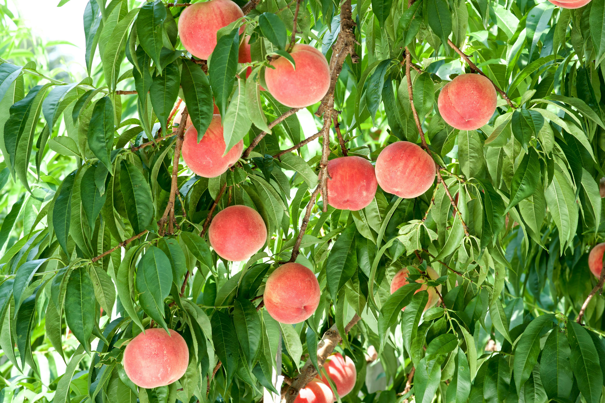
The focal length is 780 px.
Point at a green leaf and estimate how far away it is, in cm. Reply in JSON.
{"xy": [224, 69], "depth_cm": 86.7}
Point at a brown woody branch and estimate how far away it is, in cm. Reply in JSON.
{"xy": [174, 179], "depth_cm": 101.1}
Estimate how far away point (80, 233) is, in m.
1.027
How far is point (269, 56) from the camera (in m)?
0.940
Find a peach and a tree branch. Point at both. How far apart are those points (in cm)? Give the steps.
Peach: pixel (299, 78), depth: about 93.7 cm
Tree branch: pixel (480, 72), depth: about 111.5 cm
Gap across the image: about 25.9 cm
Depth gap = 111.5 - 93.7 = 17.8 cm
Distance = sqrt(gap across the image^2 + depth gap^2) = sqrt(25.9^2 + 17.8^2) = 31.4 cm
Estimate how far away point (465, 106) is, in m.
1.076
